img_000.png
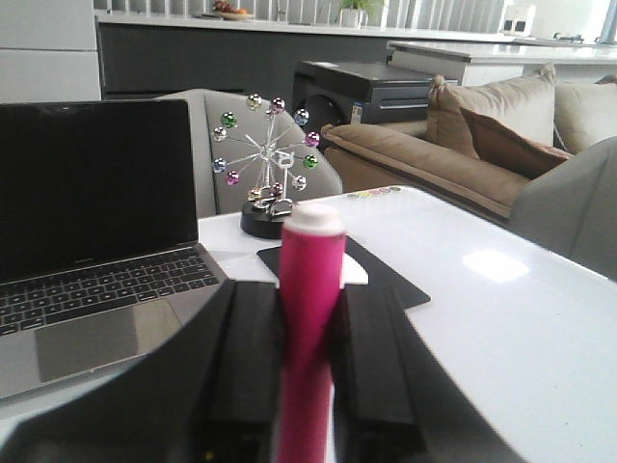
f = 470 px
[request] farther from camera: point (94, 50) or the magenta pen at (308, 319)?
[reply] point (94, 50)
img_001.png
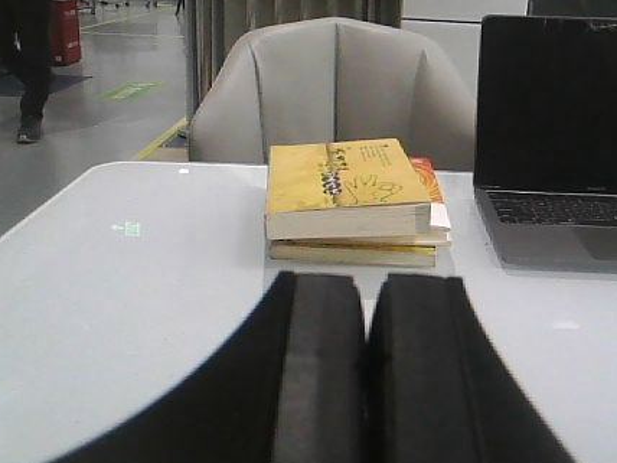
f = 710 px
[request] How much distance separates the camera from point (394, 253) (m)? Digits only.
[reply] 0.65
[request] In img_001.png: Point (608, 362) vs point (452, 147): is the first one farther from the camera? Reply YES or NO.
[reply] NO
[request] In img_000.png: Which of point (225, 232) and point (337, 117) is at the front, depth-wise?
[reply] point (225, 232)
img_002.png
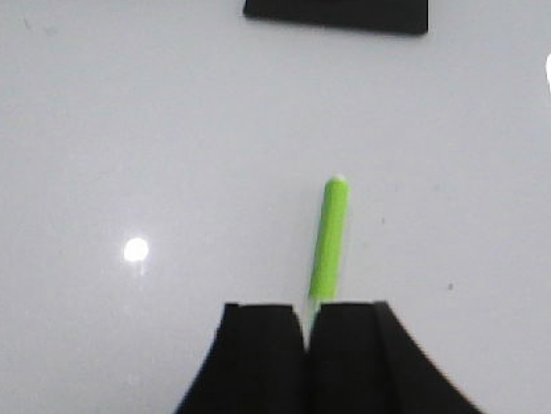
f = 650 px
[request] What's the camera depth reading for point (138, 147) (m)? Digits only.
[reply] 0.47
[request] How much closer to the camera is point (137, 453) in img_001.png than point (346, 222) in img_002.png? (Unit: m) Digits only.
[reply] 0.36
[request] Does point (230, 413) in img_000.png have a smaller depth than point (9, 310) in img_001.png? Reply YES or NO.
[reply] YES
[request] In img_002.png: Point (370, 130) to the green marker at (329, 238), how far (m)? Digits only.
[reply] 0.11
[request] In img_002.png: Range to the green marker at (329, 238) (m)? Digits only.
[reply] 0.42
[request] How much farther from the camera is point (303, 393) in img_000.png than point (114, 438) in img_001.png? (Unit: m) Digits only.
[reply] 0.04
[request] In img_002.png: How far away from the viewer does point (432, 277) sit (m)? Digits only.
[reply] 0.41
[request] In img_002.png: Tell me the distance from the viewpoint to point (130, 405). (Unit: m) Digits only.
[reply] 0.36
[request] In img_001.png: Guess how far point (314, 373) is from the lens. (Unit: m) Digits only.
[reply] 0.09
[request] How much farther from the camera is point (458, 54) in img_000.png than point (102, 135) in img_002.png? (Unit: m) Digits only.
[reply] 1.65
